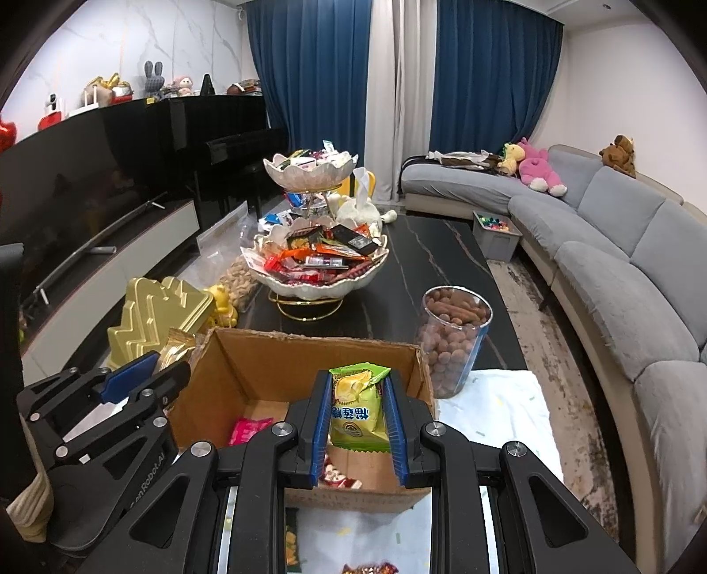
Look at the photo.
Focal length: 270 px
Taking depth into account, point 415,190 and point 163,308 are 1.70 meters apart.
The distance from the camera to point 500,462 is 0.06 meters.
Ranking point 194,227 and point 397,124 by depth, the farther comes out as point 397,124.
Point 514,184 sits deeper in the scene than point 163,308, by 1.29 meters.
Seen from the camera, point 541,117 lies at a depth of 1.72 meters.
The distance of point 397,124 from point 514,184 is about 1.14 meters.
